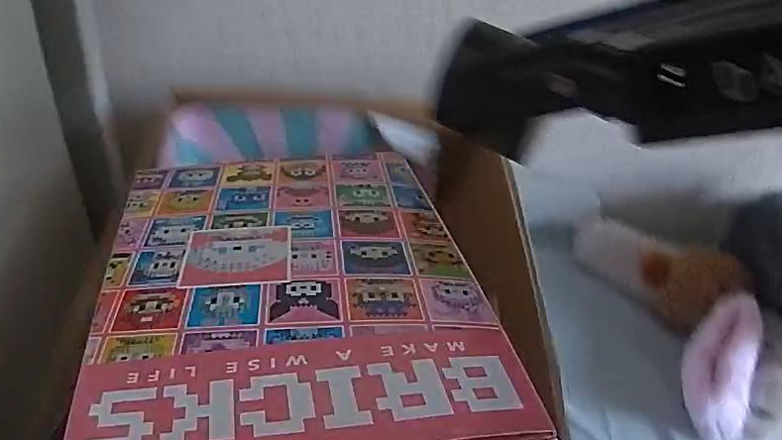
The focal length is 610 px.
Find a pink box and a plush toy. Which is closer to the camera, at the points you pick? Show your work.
Pink box: at (272, 422), depth ≈ 9.2 cm
Plush toy: at (680, 283), depth ≈ 34.3 cm
Depths: 9.2 < 34.3
Answer: pink box
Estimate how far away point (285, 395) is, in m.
0.096
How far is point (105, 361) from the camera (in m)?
0.104
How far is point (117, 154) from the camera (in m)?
0.349
